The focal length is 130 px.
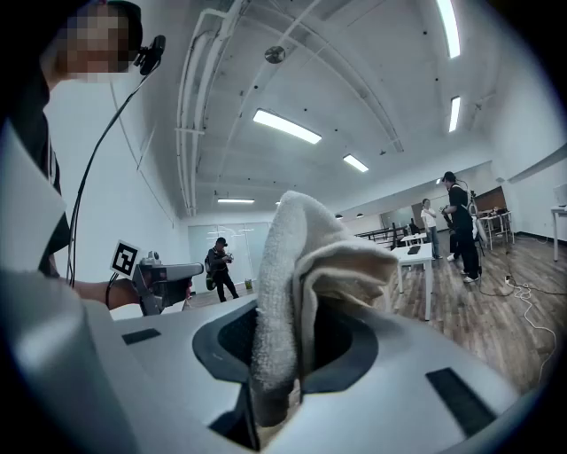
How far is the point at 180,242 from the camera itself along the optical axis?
386.1cm

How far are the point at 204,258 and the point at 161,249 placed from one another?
7.707 feet

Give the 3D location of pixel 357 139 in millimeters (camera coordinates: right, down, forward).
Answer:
(2017, -2511, 3106)

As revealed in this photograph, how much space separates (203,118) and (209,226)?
143.00 inches

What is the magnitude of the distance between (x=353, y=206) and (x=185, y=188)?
5476mm

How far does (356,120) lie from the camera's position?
7.895 ft

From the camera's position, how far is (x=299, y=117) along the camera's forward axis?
234.1 centimetres

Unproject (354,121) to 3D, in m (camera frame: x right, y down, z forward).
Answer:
(1.630, -2.528, 2.467)

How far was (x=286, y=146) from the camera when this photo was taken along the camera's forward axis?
329.2 cm

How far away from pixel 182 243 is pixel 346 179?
6645 millimetres

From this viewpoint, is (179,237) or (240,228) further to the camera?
(240,228)

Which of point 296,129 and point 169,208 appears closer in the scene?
point 296,129

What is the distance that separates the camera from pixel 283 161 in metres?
3.954

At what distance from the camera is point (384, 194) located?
156.38 inches

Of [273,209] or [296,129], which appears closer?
[296,129]

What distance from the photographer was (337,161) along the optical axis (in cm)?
419.4

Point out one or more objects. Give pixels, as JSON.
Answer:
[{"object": "folded white cloth", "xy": [305, 257]}]

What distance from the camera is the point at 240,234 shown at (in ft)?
17.380
